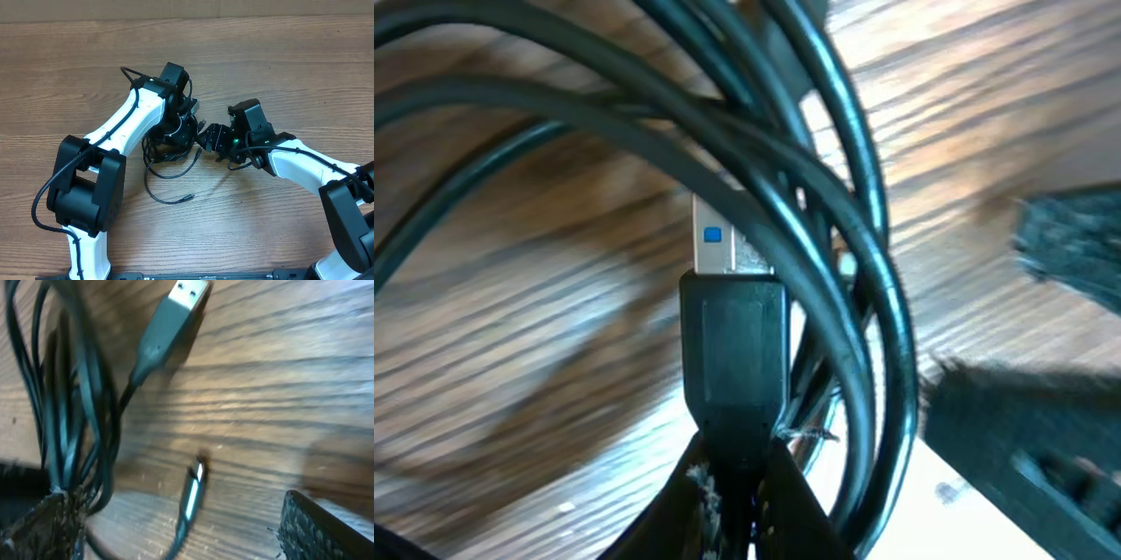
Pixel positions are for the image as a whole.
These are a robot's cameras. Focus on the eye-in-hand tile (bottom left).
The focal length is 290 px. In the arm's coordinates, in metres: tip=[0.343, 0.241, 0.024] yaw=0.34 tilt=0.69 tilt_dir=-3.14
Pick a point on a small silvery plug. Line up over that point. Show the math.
Small silvery plug: at (191, 488)
Spot straight below the gripper: (235, 467)
Gap right in the image: about -0.022 m
Gap up in the image: about -0.018 m
Image right, in the arm's axes = (cos(yaw), sin(yaw)) = (cos(0.34), sin(0.34)) = (0.943, 0.333)
Image up, in the arm's axes = (-sin(yaw), cos(yaw)) = (-0.333, 0.943)
Move = gap right * image right + gap up * image up = -0.022 * (0.943, 0.333) + (-0.018) * (-0.333, 0.943) = (-0.015, -0.024) m
New position = tip + move = (0.343, 0.241) + (-0.015, -0.024) = (0.328, 0.217) m
Distance to move = sqrt((-0.015)^2 + (-0.024)^2) = 0.028 m
Lined up to begin with (within 0.02 m)? 0.028 >= 0.02, so no
